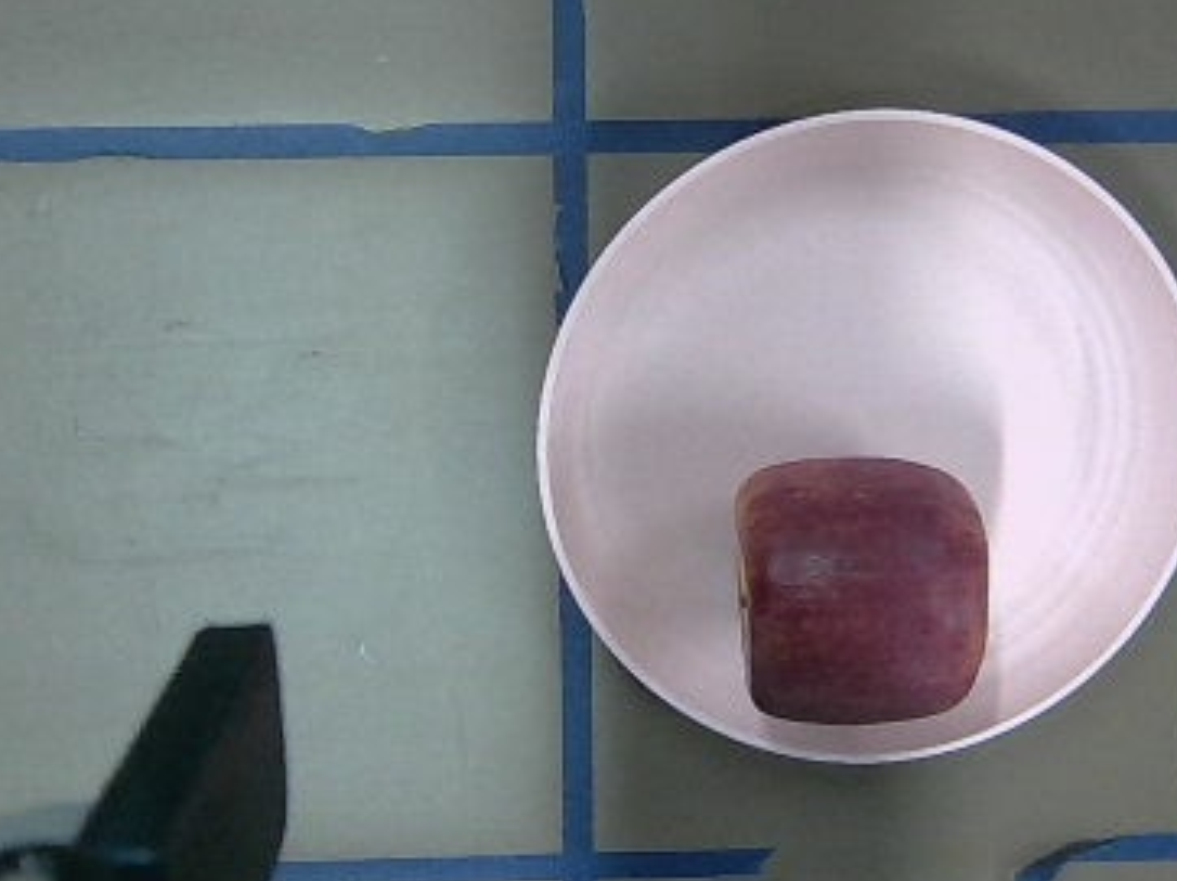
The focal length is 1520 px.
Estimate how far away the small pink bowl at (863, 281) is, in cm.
46.1
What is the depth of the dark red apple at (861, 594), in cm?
41.0
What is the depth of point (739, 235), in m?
0.453
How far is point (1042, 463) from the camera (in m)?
0.471
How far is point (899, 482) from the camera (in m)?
0.416
